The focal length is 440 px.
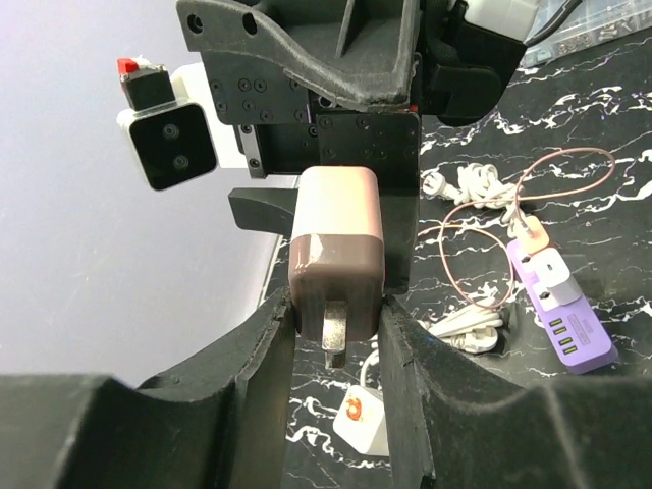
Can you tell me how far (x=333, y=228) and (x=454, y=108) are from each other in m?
0.20

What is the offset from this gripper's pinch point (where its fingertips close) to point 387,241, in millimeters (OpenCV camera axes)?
(22, -20, 30)

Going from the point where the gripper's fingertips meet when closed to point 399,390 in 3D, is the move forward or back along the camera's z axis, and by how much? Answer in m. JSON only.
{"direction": "back", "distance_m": 0.048}

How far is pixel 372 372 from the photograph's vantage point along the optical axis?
0.59 m

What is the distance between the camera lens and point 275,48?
159mm

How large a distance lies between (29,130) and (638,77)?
0.80 metres

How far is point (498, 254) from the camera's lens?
0.55m

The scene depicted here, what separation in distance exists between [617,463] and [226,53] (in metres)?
0.21

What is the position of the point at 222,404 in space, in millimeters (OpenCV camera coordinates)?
(-15, 23, 64)

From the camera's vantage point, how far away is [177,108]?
233 mm

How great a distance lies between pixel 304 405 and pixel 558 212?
0.43 m

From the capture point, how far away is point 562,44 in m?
0.61

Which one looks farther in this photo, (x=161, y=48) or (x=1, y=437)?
(x=161, y=48)

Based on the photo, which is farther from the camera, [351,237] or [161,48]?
[161,48]

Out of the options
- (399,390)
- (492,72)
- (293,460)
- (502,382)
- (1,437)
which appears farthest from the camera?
(293,460)

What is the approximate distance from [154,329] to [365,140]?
60.4 centimetres

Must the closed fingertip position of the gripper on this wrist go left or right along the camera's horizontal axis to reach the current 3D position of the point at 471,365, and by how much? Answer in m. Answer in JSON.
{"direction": "right", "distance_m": 0.025}

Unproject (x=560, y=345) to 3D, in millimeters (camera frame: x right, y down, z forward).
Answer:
(233, 101, 424)

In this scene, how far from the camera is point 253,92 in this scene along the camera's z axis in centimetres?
21.1

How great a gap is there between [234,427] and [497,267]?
0.52 meters

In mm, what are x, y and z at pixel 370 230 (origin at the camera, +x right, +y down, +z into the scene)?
(13, -4, 127)

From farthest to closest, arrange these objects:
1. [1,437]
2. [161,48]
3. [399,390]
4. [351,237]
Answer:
1. [161,48]
2. [351,237]
3. [399,390]
4. [1,437]

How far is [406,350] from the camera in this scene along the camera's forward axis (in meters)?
0.09

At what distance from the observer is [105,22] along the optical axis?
689 mm

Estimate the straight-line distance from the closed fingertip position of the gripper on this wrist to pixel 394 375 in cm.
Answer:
4.5

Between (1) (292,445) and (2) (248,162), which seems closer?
(2) (248,162)

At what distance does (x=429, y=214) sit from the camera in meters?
0.65
